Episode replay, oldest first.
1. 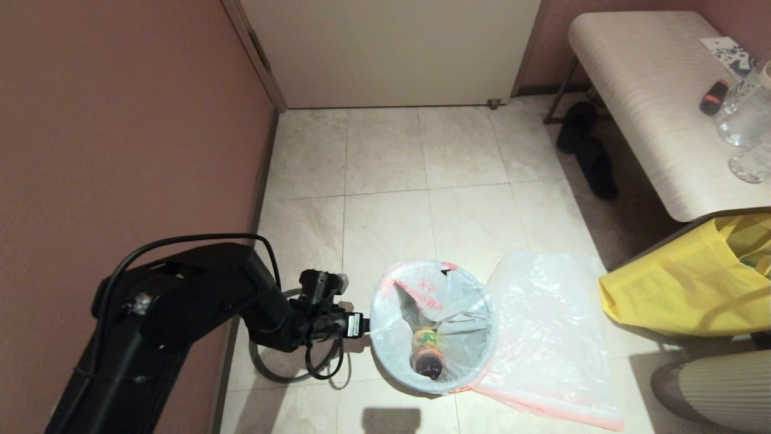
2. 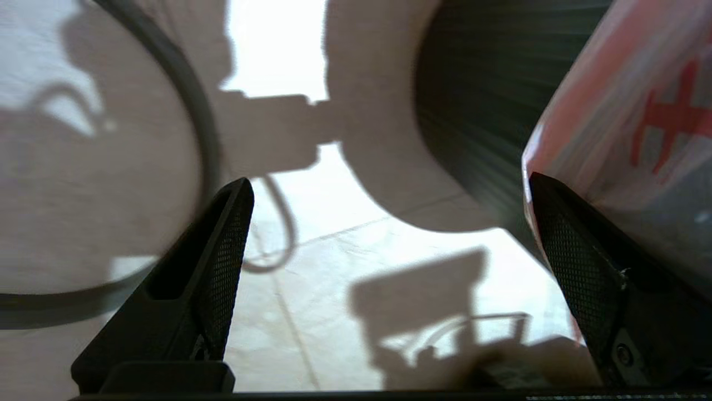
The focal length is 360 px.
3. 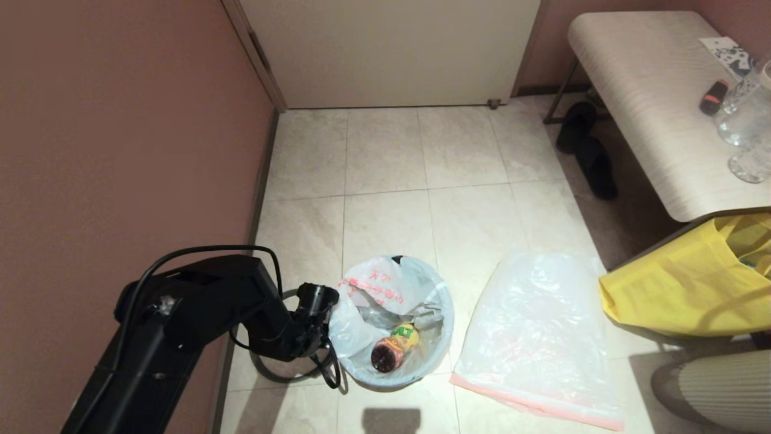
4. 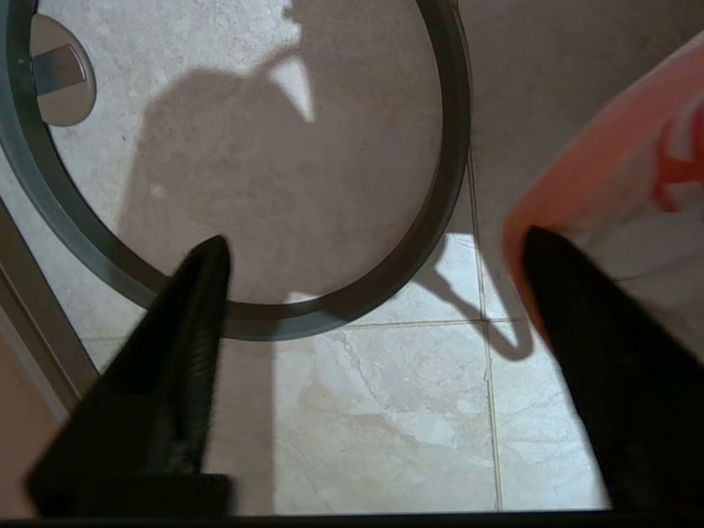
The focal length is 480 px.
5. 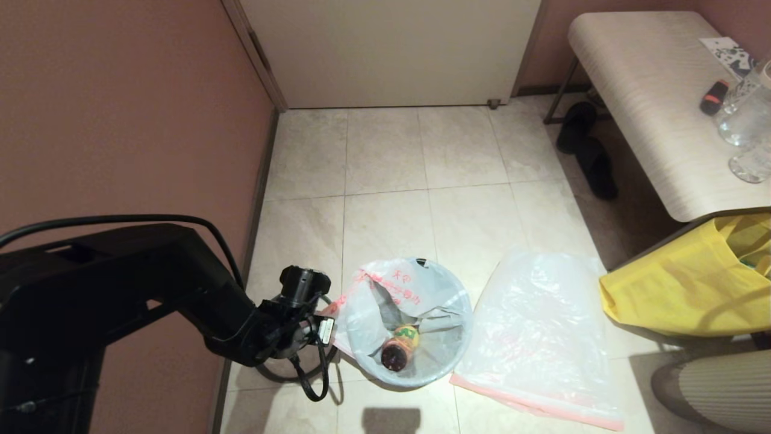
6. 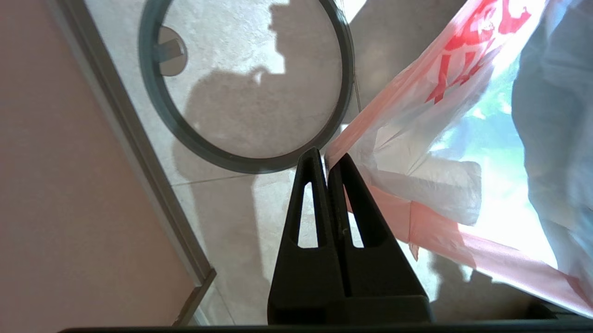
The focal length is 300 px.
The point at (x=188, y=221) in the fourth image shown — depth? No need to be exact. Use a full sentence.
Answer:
Seen from the camera, the point at (x=188, y=221) in the fourth image shown lies at a depth of 296 mm.
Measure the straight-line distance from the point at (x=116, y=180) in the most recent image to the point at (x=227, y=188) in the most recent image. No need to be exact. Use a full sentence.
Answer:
The straight-line distance between the point at (x=116, y=180) in the most recent image and the point at (x=227, y=188) in the most recent image is 145 mm.
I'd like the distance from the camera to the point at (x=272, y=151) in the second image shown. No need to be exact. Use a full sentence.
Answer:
The point at (x=272, y=151) in the second image shown lies at roughly 275 mm from the camera.
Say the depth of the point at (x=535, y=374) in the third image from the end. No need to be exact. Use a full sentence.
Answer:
The point at (x=535, y=374) in the third image from the end has a depth from the camera of 294 mm.
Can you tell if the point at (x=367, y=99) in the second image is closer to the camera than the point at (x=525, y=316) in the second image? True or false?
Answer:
true
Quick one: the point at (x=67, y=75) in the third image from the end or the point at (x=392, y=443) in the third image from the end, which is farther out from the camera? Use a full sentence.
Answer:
Between the point at (x=67, y=75) in the third image from the end and the point at (x=392, y=443) in the third image from the end, the one that lies farther from the camera is the point at (x=392, y=443) in the third image from the end.
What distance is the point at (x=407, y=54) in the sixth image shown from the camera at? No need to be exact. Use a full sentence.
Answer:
The point at (x=407, y=54) in the sixth image shown has a depth from the camera of 318 mm.
